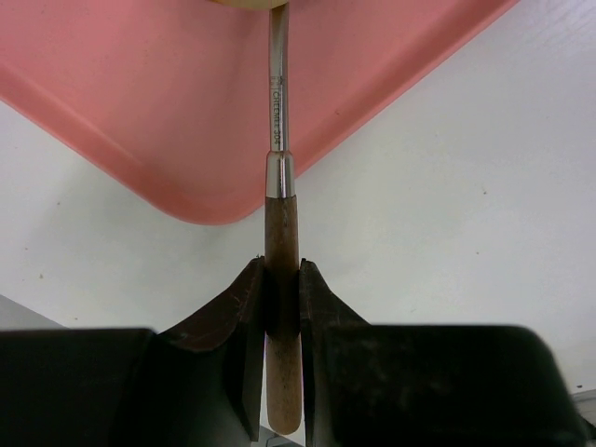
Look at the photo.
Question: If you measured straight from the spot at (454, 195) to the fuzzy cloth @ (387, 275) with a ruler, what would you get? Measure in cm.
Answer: not in view

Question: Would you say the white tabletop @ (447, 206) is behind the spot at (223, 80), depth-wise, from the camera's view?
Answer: yes

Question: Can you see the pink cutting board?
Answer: yes

